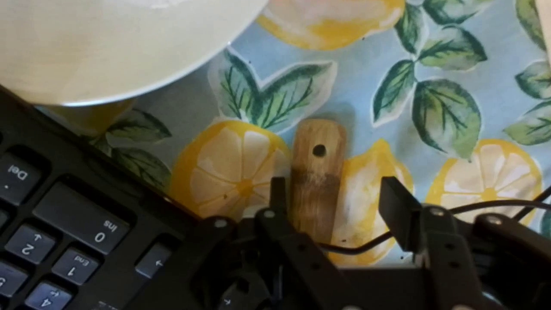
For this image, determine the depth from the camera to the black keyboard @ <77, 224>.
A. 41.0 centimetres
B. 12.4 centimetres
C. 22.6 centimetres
B

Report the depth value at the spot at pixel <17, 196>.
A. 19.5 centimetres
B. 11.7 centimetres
B

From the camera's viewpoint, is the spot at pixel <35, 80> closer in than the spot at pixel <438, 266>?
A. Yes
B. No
B

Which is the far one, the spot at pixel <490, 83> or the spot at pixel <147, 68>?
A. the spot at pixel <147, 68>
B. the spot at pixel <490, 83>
B

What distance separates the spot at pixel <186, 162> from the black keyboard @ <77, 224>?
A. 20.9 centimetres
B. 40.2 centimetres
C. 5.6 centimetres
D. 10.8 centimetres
C

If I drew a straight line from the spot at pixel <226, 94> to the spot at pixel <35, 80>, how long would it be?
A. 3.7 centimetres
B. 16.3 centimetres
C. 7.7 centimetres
C

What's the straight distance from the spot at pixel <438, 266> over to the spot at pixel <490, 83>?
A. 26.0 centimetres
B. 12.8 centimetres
B

